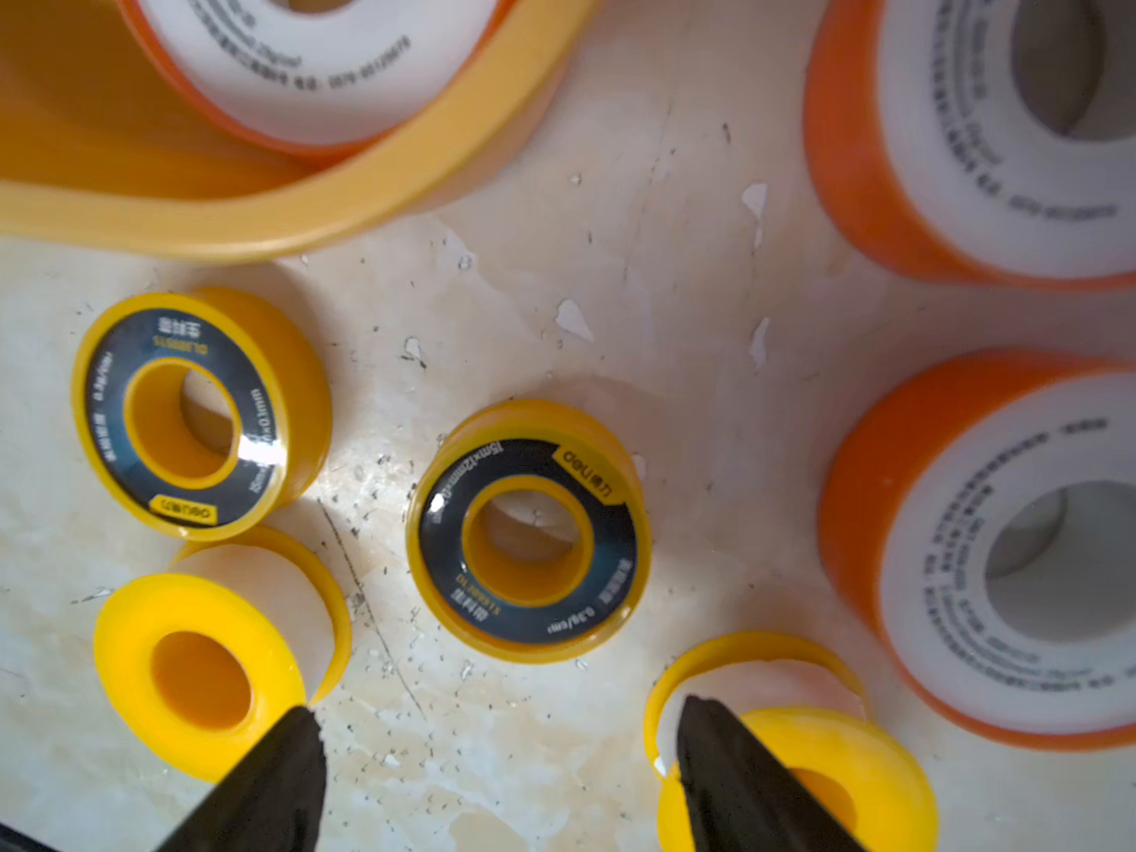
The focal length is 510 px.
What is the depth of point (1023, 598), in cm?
10.8
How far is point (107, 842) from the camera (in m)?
0.184
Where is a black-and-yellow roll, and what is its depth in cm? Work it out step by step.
Location: (202, 493)
Endpoints: (98, 473), (302, 337)
Apparent size = sqrt((302 - 98)^2 + (473 - 337)^2) = 245 px
Physical size: about 5.8 cm
Distance = focal length * physical size / apparent size = 510 * 5.8 / 245 = 12.1 cm
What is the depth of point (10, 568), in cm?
15.9
